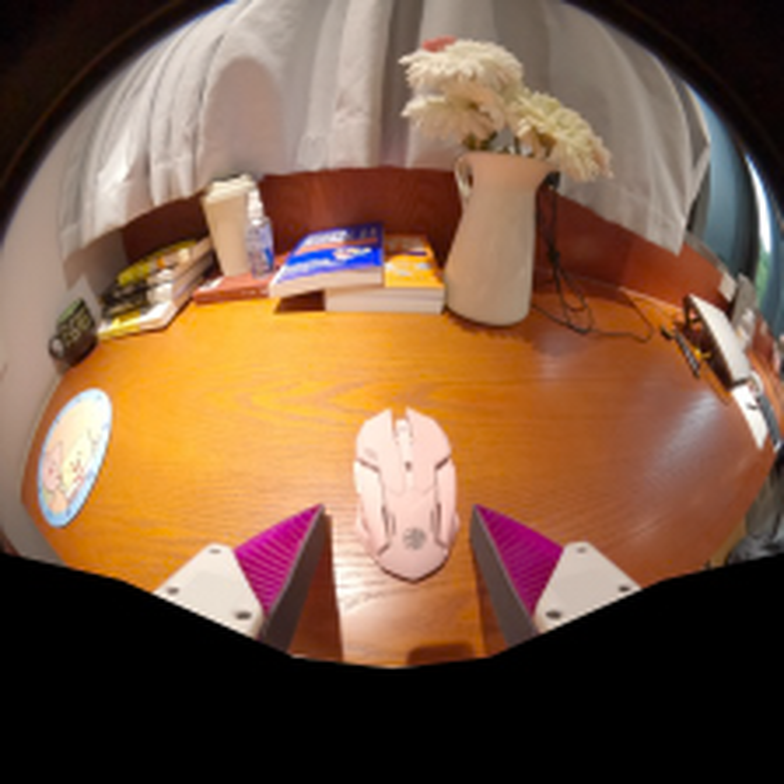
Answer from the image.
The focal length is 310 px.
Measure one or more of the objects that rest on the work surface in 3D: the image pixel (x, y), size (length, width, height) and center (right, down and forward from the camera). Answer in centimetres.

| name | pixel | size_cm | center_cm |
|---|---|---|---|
| pink computer mouse | [404, 477] | [11.5, 6.2, 4.2] | [0.7, 6.5, 19.3] |

